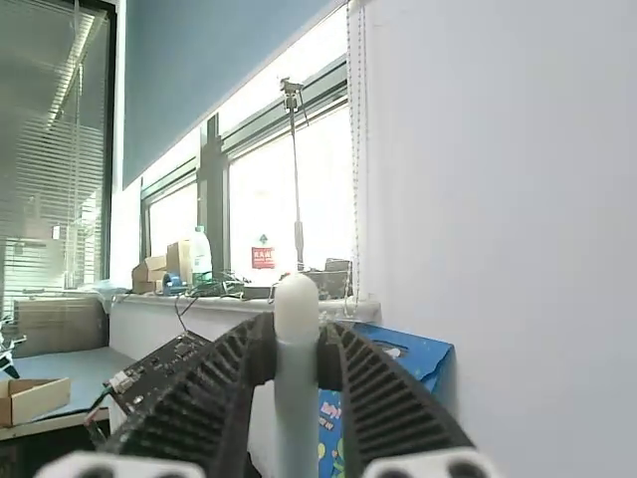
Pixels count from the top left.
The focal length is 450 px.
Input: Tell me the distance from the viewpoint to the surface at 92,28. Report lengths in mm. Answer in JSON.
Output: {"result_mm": 2962}
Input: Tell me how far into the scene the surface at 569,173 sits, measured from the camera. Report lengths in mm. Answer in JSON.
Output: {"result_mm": 495}
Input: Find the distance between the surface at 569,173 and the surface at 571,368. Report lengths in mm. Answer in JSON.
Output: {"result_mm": 209}
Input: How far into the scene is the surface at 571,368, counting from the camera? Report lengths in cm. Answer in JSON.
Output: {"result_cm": 47.2}
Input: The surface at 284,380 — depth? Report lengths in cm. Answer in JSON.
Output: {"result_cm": 12.5}
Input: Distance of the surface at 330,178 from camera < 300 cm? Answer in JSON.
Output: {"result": true}
